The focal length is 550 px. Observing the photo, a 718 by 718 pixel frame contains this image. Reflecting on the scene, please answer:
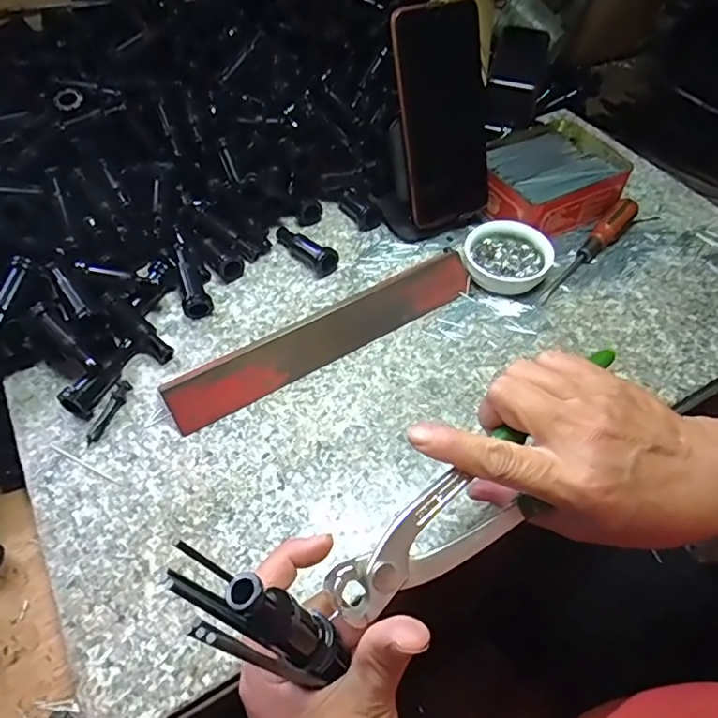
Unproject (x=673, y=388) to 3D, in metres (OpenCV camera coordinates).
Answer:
(0.236, 0.022, 0.414)

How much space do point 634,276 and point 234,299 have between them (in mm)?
350

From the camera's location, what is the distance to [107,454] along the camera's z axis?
1.250 ft

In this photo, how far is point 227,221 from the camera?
0.49m

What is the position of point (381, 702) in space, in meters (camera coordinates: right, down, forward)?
(0.009, 0.137, 0.221)

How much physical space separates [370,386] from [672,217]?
35.7 cm

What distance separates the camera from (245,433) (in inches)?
15.38

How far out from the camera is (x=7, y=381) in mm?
419

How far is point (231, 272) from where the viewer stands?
1.563 ft

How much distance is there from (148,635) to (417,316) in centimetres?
29.2

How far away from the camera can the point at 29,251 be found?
43.3 centimetres

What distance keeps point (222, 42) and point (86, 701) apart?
21.20 inches

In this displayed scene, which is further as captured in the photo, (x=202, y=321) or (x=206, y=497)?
(x=202, y=321)

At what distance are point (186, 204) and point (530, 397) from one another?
377mm

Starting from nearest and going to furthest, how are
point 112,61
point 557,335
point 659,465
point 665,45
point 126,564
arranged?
point 659,465, point 126,564, point 557,335, point 112,61, point 665,45

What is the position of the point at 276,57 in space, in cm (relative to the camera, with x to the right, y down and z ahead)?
(-8.3, -30.5, 56.0)

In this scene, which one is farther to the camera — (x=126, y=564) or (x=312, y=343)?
(x=312, y=343)

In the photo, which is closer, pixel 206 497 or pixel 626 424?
pixel 626 424

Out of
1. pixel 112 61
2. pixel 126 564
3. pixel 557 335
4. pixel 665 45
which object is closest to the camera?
pixel 126 564

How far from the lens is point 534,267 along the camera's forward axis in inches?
18.61

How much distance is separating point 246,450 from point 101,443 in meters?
0.10

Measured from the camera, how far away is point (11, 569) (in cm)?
35.9

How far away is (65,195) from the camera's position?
462 millimetres
